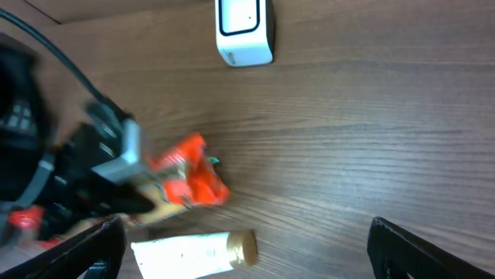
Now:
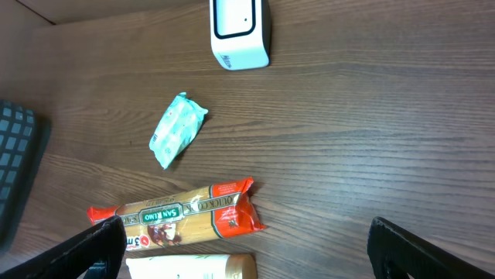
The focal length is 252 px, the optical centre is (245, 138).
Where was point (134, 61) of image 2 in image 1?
[140, 59]
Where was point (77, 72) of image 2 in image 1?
[84, 70]
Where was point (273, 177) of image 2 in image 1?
[276, 169]
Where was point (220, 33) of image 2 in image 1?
[224, 30]
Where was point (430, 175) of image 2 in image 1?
[429, 167]
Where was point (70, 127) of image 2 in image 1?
[77, 123]
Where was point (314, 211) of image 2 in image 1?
[316, 202]
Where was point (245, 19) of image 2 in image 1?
[249, 17]
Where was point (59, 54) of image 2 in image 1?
[67, 53]
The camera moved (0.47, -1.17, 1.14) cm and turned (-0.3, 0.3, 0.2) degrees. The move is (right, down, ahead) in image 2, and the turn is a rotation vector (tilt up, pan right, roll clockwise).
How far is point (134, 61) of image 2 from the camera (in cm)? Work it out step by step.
Match in image 1: (140, 59)
Lens distortion: small
Without the rotation = (140, 59) rotated by (0.3, -0.3, -0.2) degrees = (138, 58)
Disparity in x = 138 - 134 = 4 px, too small to triangulate
Depth ≈ 57.3 cm
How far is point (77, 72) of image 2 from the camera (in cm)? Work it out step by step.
Match in image 1: (84, 70)
Lens distortion: small
Without the rotation = (84, 70) rotated by (0.3, -0.3, -0.2) degrees = (82, 69)
Disparity in x = 82 - 77 = 5 px, too small to triangulate
Depth ≈ 65.3 cm
